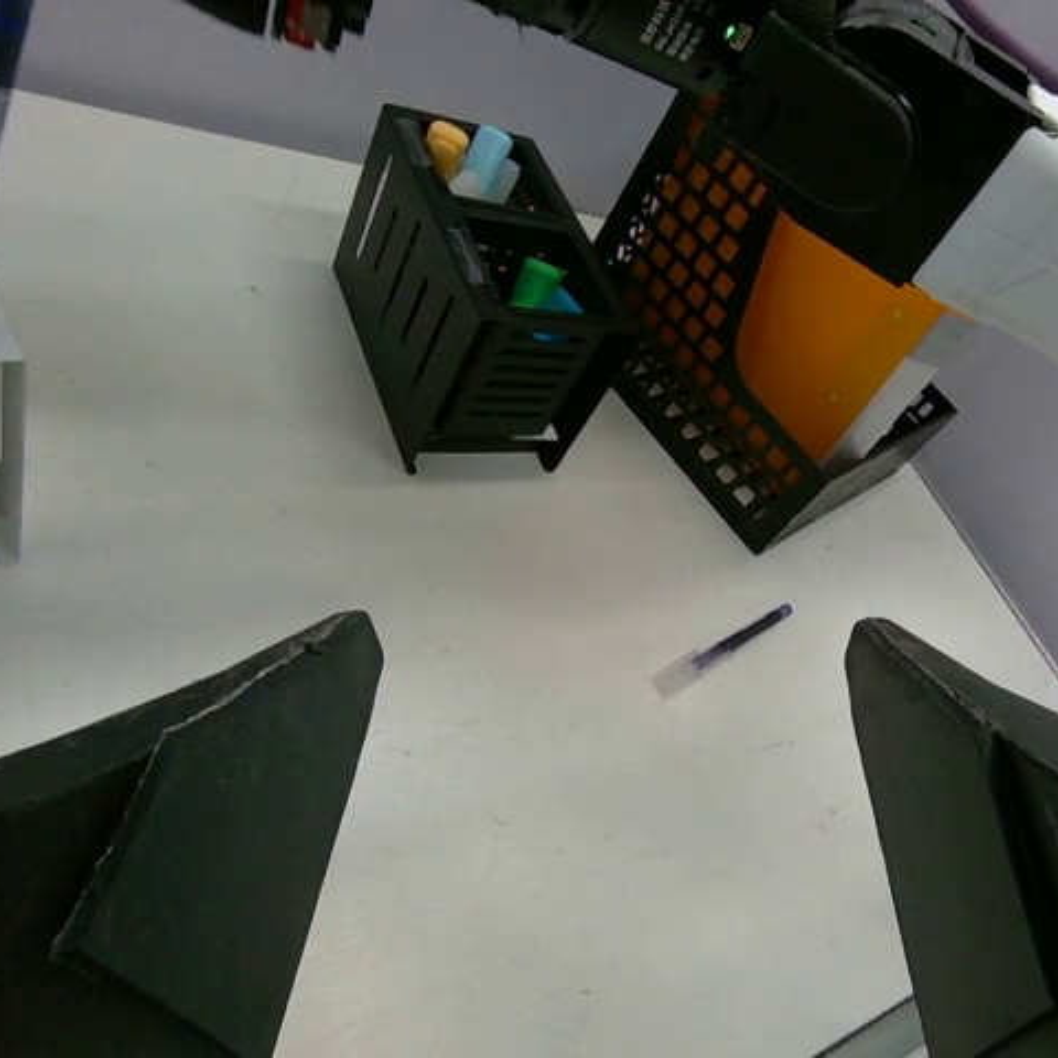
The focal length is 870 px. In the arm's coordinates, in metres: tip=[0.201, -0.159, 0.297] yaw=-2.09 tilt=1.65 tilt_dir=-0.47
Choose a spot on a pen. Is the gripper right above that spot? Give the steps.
Pen: at (697, 662)
Spot straight below the gripper: (257, 1035)
Error right in the image ≈ 0.197 m
Error up in the image ≈ 0.239 m
Image right, in the arm's axes = (cos(yaw), sin(yaw)) = (cos(-2.09), sin(-2.09)) = (-0.496, -0.868)
Image up, in the arm's axes = (-sin(yaw), cos(yaw)) = (0.868, -0.496)
Move = error right * image right + error up * image up = 0.197 * (-0.496, -0.868) + 0.239 * (0.868, -0.496) = (0.110, -0.290) m
Target = tip + move = (0.201, -0.159) + (0.110, -0.290) = (0.311, -0.449) m
Distance to move = sqrt(0.110^2 + (-0.290)^2) = 0.310 m
Lined up (within 0.02 m)? 0.310 >= 0.02, so no
